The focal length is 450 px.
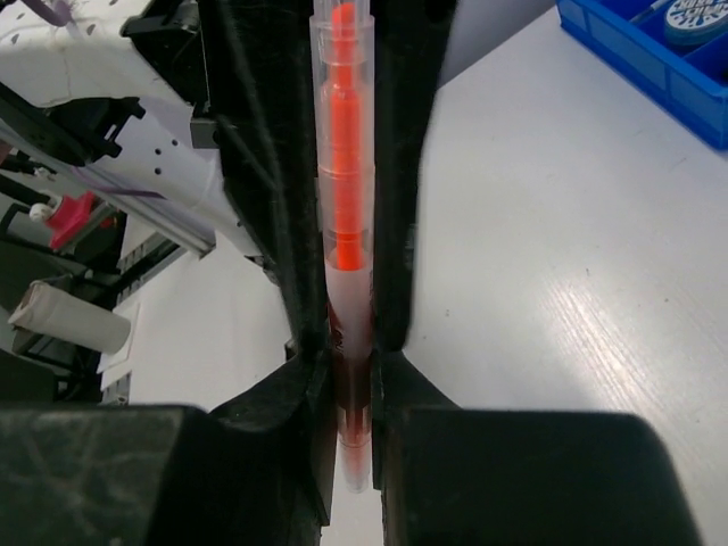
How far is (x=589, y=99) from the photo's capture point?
0.571 m

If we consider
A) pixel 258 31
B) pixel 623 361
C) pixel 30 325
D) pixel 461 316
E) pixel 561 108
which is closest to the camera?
pixel 258 31

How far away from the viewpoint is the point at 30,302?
0.773 meters

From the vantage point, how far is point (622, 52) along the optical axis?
0.529 m

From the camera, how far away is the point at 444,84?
2.491 ft

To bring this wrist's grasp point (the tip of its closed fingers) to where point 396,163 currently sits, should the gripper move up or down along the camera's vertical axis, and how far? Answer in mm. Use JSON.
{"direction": "up", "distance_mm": 43}

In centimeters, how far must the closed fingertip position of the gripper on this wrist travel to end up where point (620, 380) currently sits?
35.4

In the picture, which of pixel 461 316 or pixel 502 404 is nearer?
pixel 502 404

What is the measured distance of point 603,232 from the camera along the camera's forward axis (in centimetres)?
47.9

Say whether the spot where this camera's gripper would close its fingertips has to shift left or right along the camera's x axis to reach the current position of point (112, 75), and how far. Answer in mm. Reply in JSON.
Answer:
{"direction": "left", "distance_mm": 167}

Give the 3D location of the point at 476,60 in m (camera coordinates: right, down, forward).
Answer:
(0.174, -0.357, 0.759)

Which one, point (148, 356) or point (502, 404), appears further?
point (148, 356)

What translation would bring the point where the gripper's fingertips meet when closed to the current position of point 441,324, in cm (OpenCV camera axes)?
(8.7, 4.6, 38.4)

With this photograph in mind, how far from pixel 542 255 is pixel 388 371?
45.3 cm

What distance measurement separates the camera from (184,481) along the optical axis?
0.101 feet

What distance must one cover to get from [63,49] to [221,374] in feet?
1.693

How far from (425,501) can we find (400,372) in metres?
0.065

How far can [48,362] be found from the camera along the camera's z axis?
7.302ft

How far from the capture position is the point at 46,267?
221.6cm

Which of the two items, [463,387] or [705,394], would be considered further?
[463,387]

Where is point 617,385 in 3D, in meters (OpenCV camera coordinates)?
(0.222, 0.105, 0.404)

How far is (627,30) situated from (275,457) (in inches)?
23.45

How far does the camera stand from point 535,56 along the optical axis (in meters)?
0.661

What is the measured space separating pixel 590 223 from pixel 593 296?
8.9cm

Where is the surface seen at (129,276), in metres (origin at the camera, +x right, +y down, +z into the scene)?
(-0.574, 0.017, 1.040)

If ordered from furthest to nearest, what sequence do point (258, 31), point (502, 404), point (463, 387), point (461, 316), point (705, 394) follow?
point (461, 316) → point (463, 387) → point (502, 404) → point (705, 394) → point (258, 31)

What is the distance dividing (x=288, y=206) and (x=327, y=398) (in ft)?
0.139
